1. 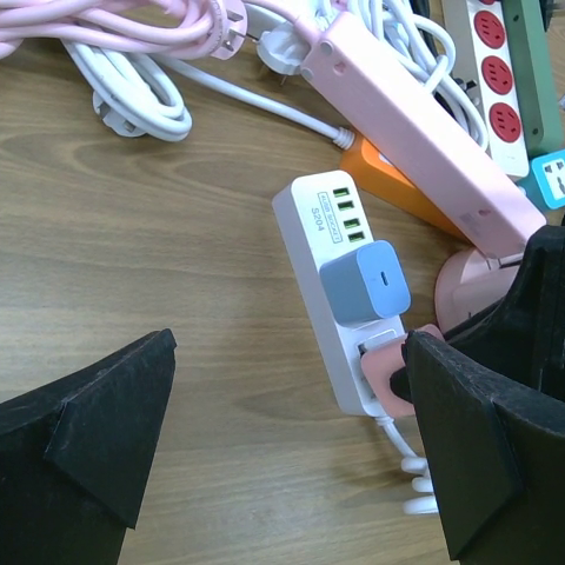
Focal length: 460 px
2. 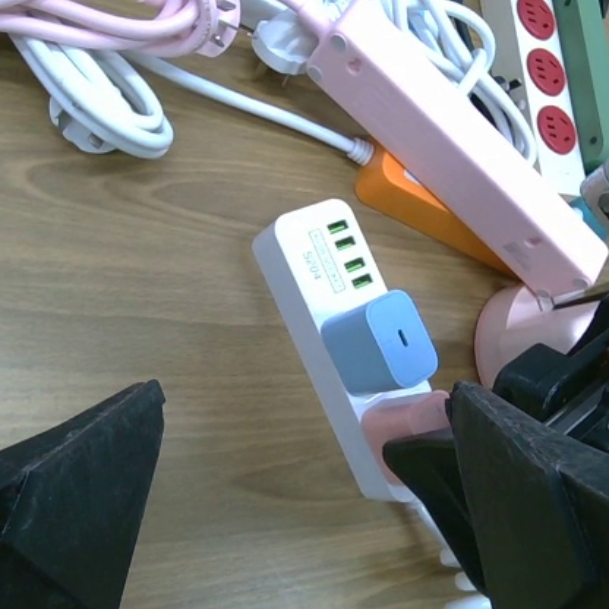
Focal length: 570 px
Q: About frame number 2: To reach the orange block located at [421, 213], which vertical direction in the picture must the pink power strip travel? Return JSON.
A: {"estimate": "down"}
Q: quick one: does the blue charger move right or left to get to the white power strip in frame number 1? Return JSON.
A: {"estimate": "right"}
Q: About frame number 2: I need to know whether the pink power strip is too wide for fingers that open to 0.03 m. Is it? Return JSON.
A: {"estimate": true}
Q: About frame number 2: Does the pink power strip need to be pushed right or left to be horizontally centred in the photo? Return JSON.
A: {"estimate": "left"}
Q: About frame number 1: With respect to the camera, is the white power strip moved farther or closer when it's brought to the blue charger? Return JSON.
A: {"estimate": "closer"}
